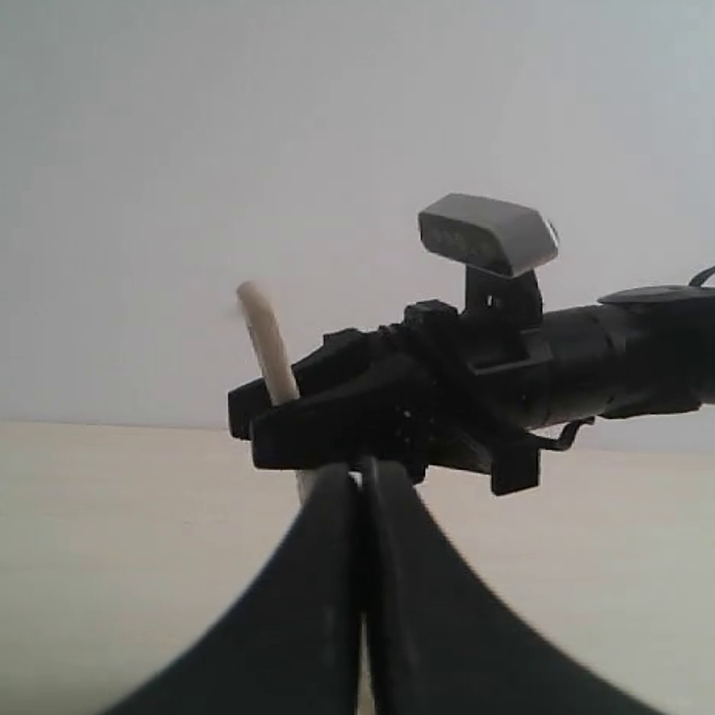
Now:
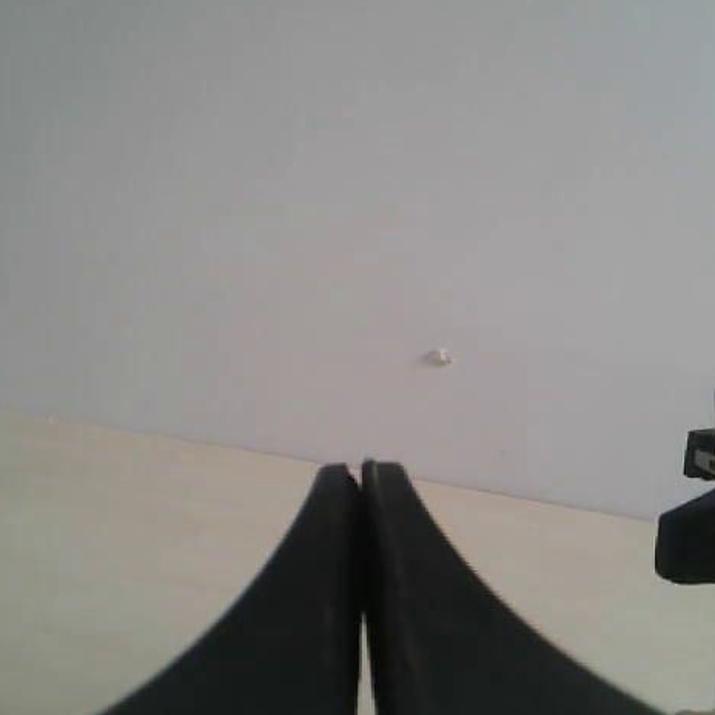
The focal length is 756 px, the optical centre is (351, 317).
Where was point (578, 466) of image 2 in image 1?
hidden
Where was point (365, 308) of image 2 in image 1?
[170, 263]
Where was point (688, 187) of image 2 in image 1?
[473, 125]
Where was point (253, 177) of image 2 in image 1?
[29, 128]
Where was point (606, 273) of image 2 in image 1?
[405, 213]
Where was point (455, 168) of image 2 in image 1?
[249, 113]
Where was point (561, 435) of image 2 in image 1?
hidden
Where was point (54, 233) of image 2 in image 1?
out of view
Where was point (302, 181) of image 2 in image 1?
[86, 130]
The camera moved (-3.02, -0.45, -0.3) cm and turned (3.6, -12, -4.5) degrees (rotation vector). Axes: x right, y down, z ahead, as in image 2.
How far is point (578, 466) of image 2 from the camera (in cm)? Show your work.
Match in image 1: hidden, so can't triangulate
Depth ~ 80.2 cm
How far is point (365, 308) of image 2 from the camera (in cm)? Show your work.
Match in image 1: (170, 263)
Lens distortion: small
With the camera's turn undone = (170, 263) rotated by (-3.6, 12, 4.5) degrees = (335, 304)
Disparity in x = 335 - 365 = -30 px
Pixels from centre = 335 - 351 = -16 px
Depth = (focal length * move right - pixels from centre * move ahead) / disparity = (756 * (-3.02) - (-16) * (-0.3)) / (-30) = (-2283.12 - 4.8) / (-30) = -2287.92 / (-30) = 76.3 cm
